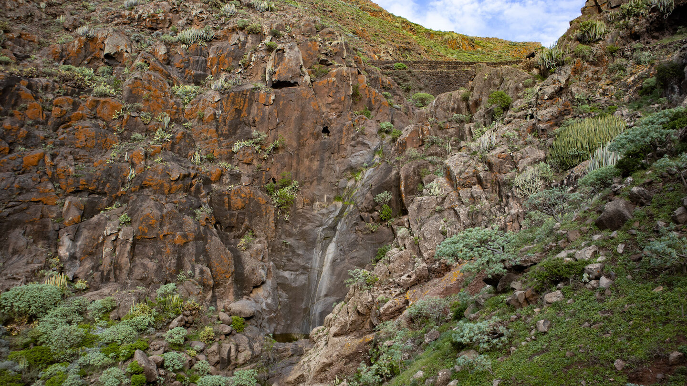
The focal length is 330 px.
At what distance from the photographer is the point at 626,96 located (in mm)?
16188

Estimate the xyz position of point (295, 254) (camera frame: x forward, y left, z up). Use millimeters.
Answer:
(22875, 3350, -4283)

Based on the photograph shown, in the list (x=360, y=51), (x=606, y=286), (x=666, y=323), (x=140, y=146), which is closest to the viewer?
(x=666, y=323)

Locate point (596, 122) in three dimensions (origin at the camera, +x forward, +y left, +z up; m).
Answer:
(14.91, -11.52, 3.20)

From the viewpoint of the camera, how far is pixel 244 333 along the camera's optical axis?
715 inches

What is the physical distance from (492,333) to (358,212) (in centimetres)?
1510

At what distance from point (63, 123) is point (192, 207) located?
31.9ft

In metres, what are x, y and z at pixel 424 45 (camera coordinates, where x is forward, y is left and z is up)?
(51.03, -12.60, 23.09)

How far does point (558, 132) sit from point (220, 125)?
71.8 feet

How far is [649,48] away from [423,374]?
20867 mm

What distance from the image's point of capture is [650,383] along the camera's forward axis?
4891 millimetres

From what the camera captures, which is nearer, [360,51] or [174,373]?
[174,373]

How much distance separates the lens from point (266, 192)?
24.2 meters

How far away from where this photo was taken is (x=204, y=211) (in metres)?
20.6

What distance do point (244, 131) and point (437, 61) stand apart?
2682 centimetres

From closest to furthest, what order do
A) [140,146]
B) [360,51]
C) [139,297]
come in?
[139,297] → [140,146] → [360,51]

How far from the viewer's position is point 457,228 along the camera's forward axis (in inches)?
640

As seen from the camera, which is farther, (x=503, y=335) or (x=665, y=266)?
(x=503, y=335)

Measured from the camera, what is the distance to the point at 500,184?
53.4ft

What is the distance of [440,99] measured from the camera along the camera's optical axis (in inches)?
1024

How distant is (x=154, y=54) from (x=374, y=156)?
19740 mm

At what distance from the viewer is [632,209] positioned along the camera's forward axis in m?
8.55

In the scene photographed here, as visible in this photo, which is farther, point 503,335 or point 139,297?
point 139,297
